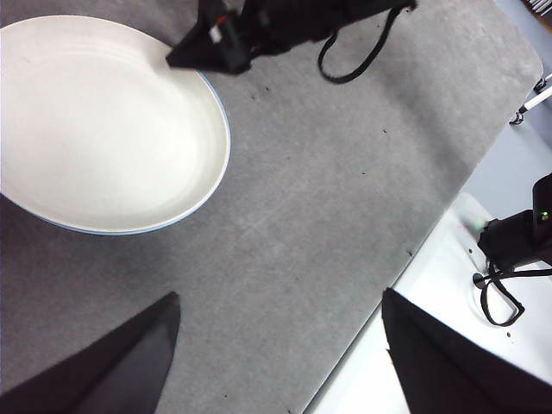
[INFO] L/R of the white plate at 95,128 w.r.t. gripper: Left
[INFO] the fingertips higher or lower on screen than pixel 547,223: Lower
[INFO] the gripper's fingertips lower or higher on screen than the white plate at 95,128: Lower
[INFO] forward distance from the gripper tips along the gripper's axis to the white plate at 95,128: 23 cm
